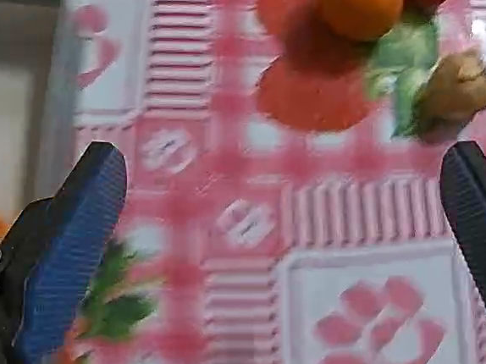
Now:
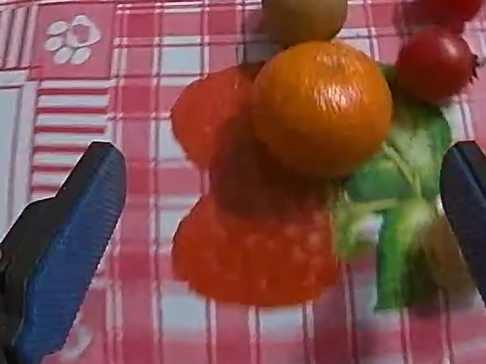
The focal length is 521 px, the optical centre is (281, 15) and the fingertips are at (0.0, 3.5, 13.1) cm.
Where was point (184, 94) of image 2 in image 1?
out of view
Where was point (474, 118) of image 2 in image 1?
[453, 24]
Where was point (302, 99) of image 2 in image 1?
out of view
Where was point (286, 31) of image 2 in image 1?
out of view
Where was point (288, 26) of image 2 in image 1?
out of view
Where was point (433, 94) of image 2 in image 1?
[426, 2]
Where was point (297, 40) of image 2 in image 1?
out of view
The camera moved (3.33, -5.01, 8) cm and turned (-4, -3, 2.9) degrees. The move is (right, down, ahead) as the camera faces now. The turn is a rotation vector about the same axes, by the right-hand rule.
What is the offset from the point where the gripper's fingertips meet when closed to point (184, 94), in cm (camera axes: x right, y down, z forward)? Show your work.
Same point in image 1: out of view, so can't triangulate
Estimated depth ≈ 15.8 cm
Right of the camera = (x − centre x) × depth / focal length = (184 − 281) × 15.8 / 521 = -2.9 cm
Down from the camera = (y − centre y) × depth / focal length = (94 − 15) × 15.8 / 521 = 2.4 cm
From the fingertips = (right, down, depth) − fingertips = (-2.9, 2.4, 15.8) − (0.0, 3.5, 13.1) = (-2.9, -1.1, 2.7) cm
Between the fingers? no
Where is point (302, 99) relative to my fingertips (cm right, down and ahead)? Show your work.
Same point in image 1: out of view, so can't triangulate
Estimated depth ≈ 12.6 cm
Right of the camera = (x − centre x) × depth / focal length = (302 − 281) × 12.6 / 521 = 0.5 cm
Down from the camera = (y − centre y) × depth / focal length = (99 − 15) × 12.6 / 521 = 2.0 cm
From the fingertips = (right, down, depth) − fingertips = (0.5, 2.0, 12.6) − (0.0, 3.5, 13.1) = (0.5, -1.5, -0.5) cm
Between the fingers? maybe
